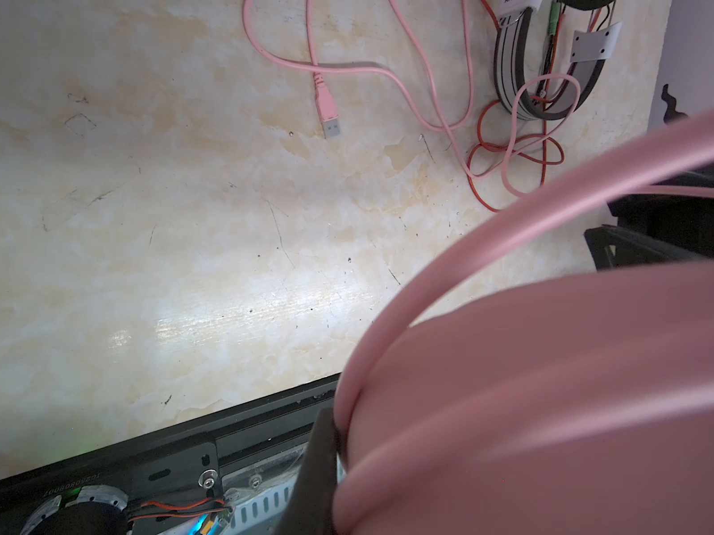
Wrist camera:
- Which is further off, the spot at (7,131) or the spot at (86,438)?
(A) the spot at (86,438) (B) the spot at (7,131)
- A
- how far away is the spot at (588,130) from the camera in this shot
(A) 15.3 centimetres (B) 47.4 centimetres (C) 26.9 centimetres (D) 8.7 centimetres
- B
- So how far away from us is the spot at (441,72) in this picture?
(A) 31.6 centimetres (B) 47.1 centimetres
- A
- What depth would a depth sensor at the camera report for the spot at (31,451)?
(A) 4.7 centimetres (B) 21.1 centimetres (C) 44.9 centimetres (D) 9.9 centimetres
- B
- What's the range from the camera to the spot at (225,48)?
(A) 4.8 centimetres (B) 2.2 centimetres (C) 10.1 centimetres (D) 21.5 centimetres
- D
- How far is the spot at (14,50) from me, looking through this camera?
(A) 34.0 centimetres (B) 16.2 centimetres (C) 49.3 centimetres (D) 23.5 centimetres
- B
